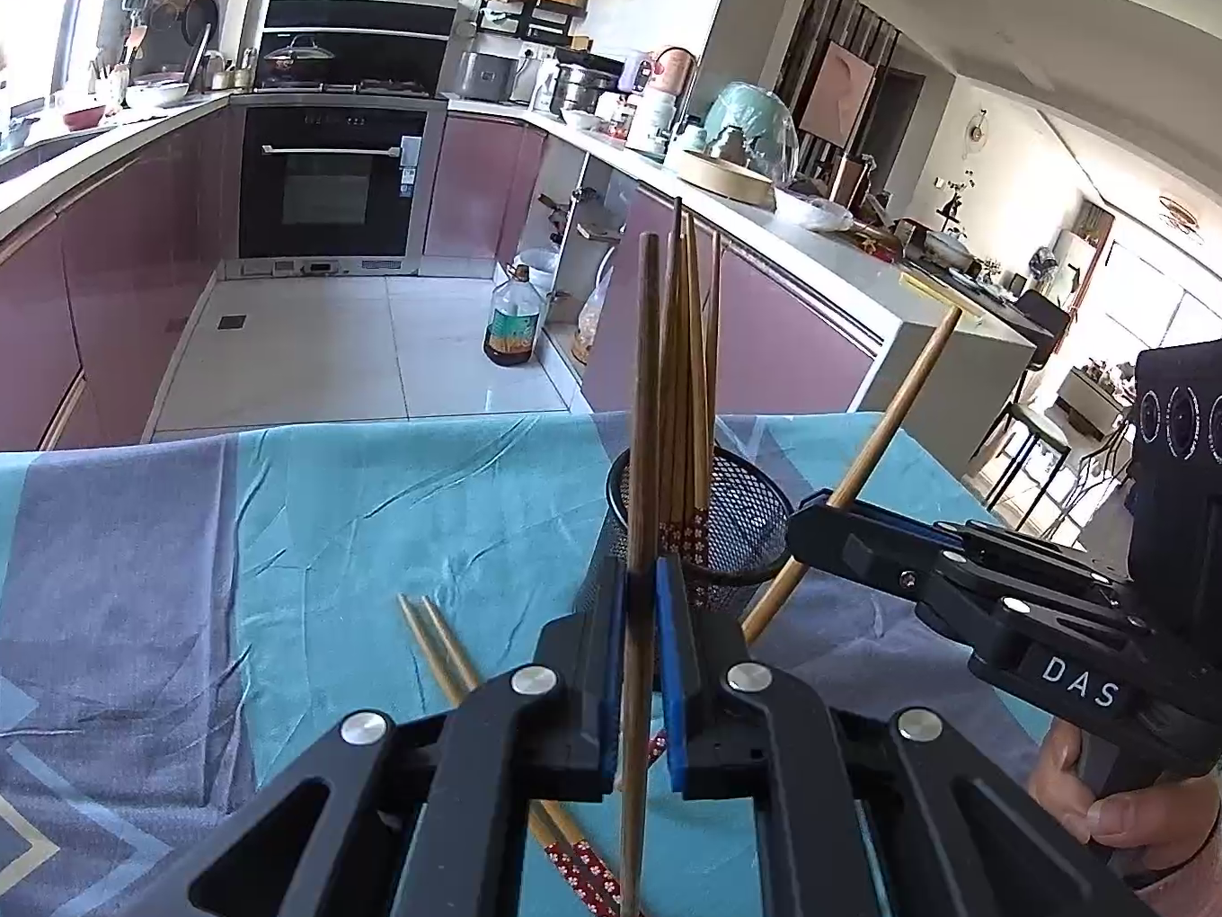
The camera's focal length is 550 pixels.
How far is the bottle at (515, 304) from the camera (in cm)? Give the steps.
Actual span ~ 35.1 cm
Endpoints: (504, 365), (524, 264)
Span in pixels = sqrt((524 - 504)**2 + (365 - 264)**2) = 103 px
Depth = focal length * actual span / span in pixels = 550 * 35.1 / 103 = 187.4 cm
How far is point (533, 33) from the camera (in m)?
2.14
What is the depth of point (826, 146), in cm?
330.3
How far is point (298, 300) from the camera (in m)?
1.82
